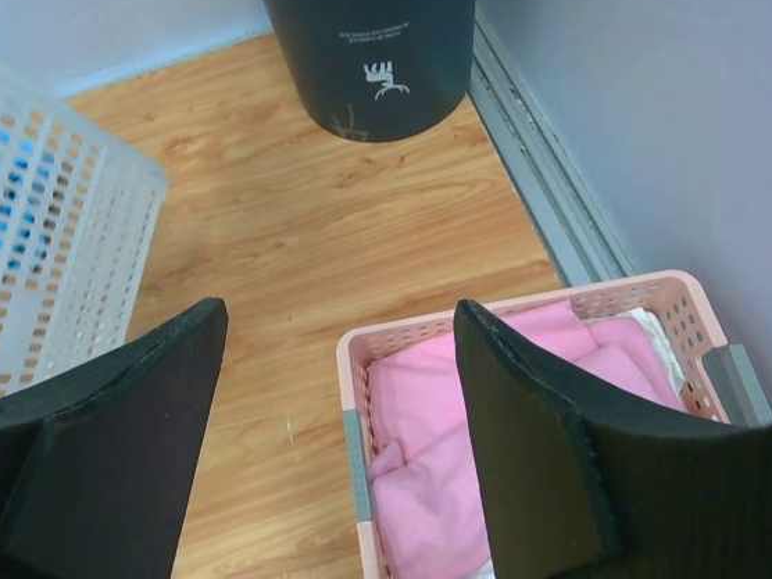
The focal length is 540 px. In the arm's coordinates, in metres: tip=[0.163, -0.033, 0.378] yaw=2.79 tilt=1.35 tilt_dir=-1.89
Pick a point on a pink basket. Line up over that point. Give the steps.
Pink basket: pixel (428, 482)
Spot straight below the gripper: (410, 452)
Offset right in the image ≈ 0.014 m
Offset up in the image ≈ -0.023 m
Image right, in the arm's axes = (cos(yaw), sin(yaw)) = (cos(2.79), sin(2.79)) = (-0.939, 0.344)
Image up, in the arm's axes = (-sin(yaw), cos(yaw)) = (-0.344, -0.939)
Move = offset right × image right + offset up × image up = 0.014 × (-0.939, 0.344) + (-0.023) × (-0.344, -0.939) = (-0.005, 0.026) m
New position = tip + move = (0.163, -0.033) + (-0.005, 0.026) = (0.158, -0.007) m
Distance to move = √((-0.005)² + 0.026²) = 0.026 m
Lined up to begin with (within 0.02 m)? 0.026 ≥ 0.02, so no
